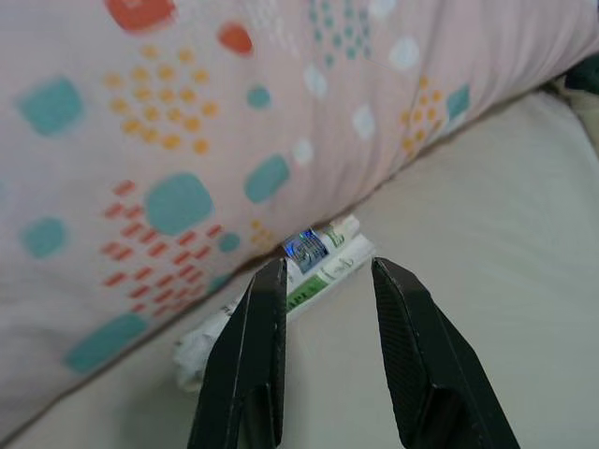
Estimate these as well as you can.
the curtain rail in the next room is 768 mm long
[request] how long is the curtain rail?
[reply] 768 mm
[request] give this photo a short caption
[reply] gripper reaching beside a patterned pillow
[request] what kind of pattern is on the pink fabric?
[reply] it has teal blobs, yellow dots, red dashes and white spots scattered over it.
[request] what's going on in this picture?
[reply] a black two-fingered gripper is held over a pale surface, near some small white items lying against a colorful patterned cushion.
[request] Which is at a greater distance from the camera, the spot at pixel (430, 358) or the crumpled white-and-green wrapper located at (316, 283)?
[reply] The crumpled white-and-green wrapper located at (316, 283).
